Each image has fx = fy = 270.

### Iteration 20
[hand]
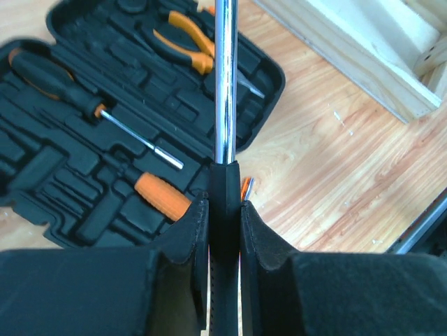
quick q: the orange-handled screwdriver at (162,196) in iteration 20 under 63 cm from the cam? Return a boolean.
True
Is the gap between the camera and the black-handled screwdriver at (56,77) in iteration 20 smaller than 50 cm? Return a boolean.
True

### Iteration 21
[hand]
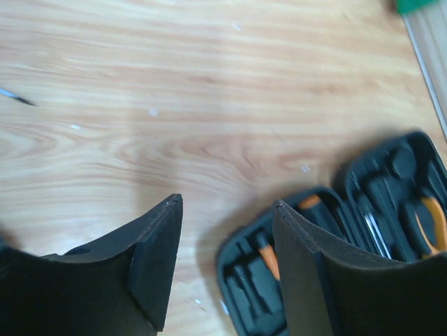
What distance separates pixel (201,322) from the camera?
24.4 cm
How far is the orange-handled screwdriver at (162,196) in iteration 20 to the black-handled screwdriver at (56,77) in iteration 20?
15.6 cm
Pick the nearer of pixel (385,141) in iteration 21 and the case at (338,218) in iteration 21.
The case at (338,218) in iteration 21
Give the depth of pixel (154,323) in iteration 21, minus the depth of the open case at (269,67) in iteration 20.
-24.5 cm
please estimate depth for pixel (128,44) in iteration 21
24.2 cm
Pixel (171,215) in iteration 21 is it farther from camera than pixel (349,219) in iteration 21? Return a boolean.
False
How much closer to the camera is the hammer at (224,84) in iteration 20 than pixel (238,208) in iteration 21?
14.5 cm
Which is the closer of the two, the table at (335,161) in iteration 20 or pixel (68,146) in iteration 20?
Pixel (68,146) in iteration 20
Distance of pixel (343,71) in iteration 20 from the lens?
40.4 cm
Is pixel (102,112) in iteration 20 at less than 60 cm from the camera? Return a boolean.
True
